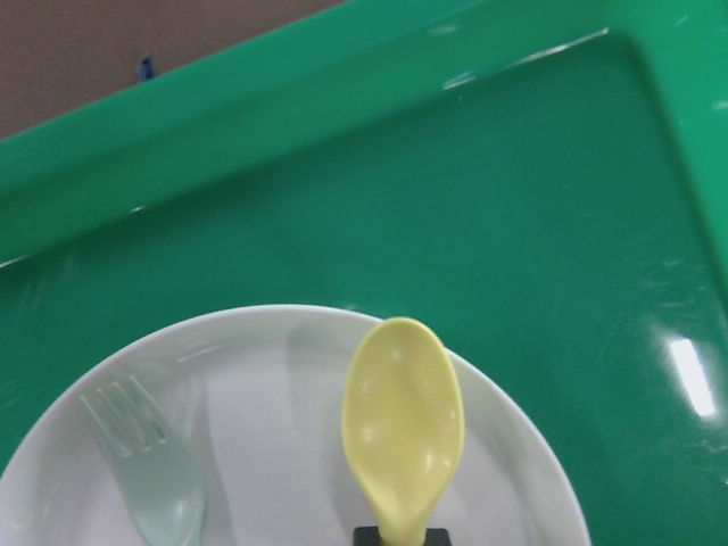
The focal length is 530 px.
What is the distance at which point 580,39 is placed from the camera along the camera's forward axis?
177 mm

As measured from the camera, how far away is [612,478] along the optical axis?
0.590ft

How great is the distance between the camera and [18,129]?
180mm

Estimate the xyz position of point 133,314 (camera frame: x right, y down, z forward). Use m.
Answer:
(-0.078, 0.013, 0.179)

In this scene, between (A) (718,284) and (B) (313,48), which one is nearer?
(B) (313,48)

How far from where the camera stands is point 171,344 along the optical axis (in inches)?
6.38

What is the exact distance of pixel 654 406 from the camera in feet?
0.588

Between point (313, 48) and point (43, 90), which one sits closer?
point (313, 48)

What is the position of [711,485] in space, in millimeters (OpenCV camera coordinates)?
(119, 72, 179)

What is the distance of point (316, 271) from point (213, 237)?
3.7 centimetres

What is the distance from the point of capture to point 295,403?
176 millimetres

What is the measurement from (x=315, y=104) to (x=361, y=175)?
0.093 feet

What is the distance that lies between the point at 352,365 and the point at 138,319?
0.076 m

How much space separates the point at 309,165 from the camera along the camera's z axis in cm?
17.8

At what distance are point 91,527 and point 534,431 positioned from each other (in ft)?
0.486

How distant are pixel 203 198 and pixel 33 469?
0.100m

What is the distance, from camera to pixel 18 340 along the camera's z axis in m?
0.179

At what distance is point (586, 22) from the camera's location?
0.171 m

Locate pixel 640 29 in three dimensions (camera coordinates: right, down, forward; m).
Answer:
(0.092, -0.081, 0.174)

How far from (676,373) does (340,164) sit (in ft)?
0.440
